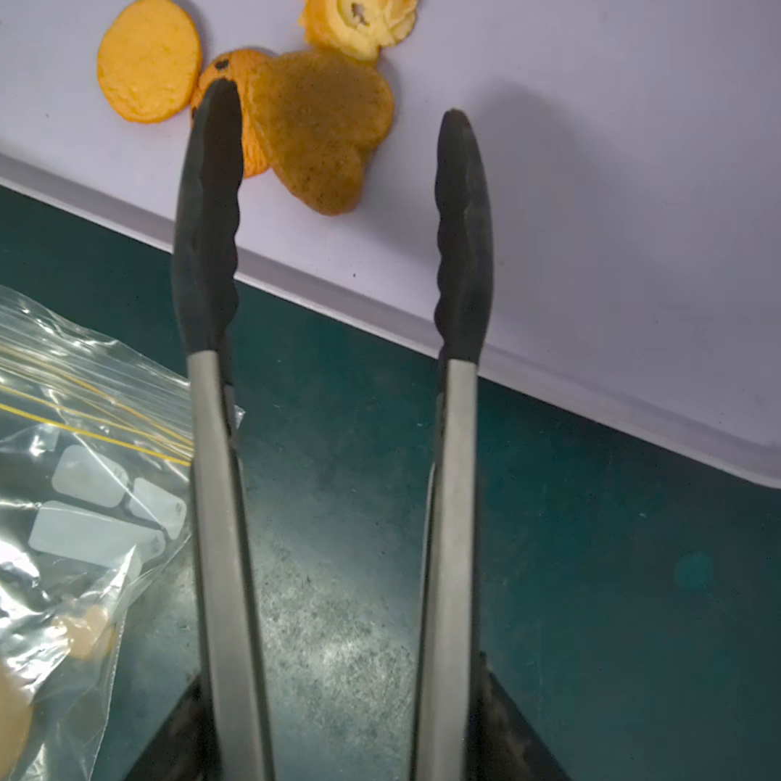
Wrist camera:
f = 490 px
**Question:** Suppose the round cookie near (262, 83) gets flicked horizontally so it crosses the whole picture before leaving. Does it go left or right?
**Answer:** right

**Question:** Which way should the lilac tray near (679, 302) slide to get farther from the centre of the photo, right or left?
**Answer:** right

